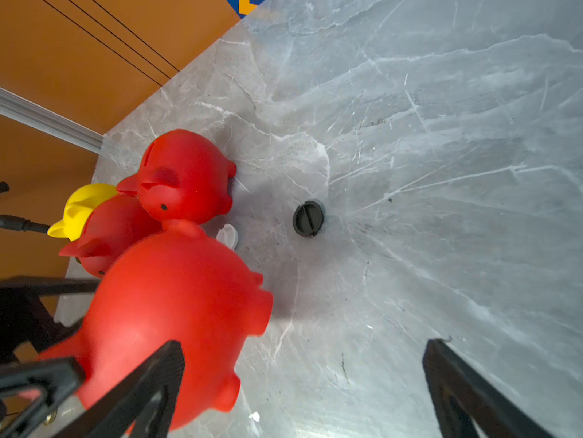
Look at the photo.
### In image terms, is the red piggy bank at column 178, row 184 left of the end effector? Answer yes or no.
Yes

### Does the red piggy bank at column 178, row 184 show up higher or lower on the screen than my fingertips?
Higher

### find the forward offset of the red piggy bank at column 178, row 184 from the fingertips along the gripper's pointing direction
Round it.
Around 19cm

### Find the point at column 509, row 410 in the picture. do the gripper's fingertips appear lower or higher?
Higher

